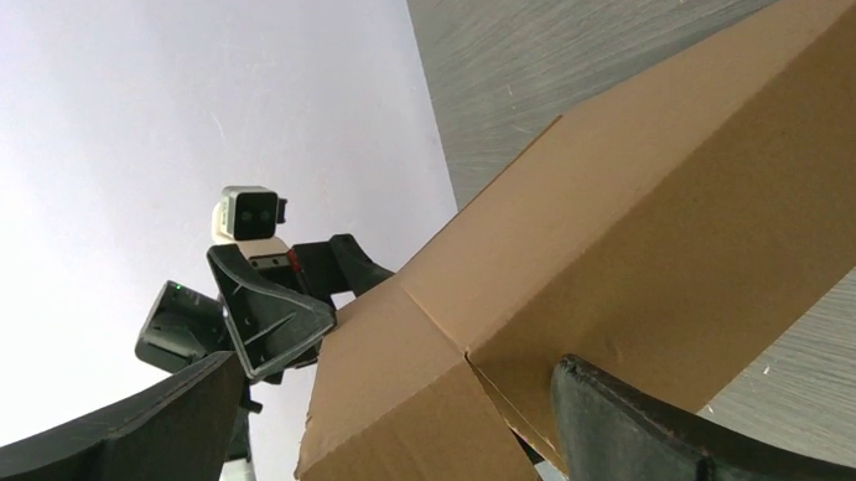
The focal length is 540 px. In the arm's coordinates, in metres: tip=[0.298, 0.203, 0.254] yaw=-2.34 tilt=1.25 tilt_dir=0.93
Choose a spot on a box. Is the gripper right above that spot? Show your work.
Box: pixel (709, 190)
Spot straight below the gripper: (454, 341)
Offset right in the picture ≈ -0.007 m (measured in the arm's xy plane; from this camera angle, the point appears right of the landing spot)
Offset up in the picture ≈ 0.029 m
Picture right, in the arm's axes = (cos(yaw), sin(yaw)) = (cos(-2.34), sin(-2.34)) = (-0.696, -0.718)
Picture up, in the arm's axes = (-sin(yaw), cos(yaw)) = (0.718, -0.696)
Move = offset right × picture right + offset up × picture up = -0.007 × (-0.696, -0.718) + 0.029 × (0.718, -0.696) = (0.026, -0.015) m
Target = tip + move = (0.298, 0.203) + (0.026, -0.015) = (0.324, 0.188) m
Length of the move = √(0.026² + (-0.015)²) = 0.030 m
Lined up (within 0.02 m)? 0.030 ≥ 0.02, so no
